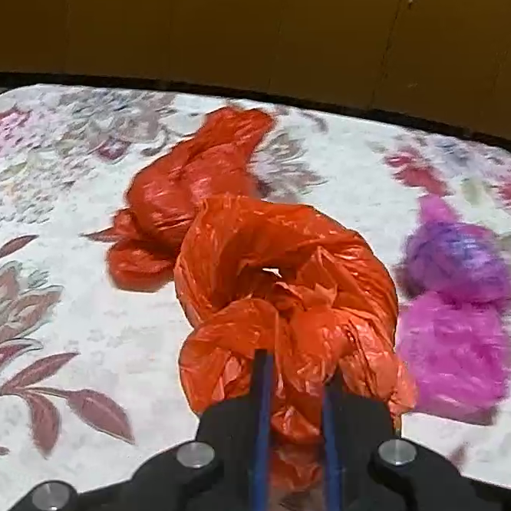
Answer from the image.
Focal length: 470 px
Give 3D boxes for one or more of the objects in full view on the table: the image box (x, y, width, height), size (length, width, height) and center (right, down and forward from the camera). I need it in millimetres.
pink plastic bag: [397, 292, 114, 132]; [56, 48, 27]; [91, 50, 205] mm

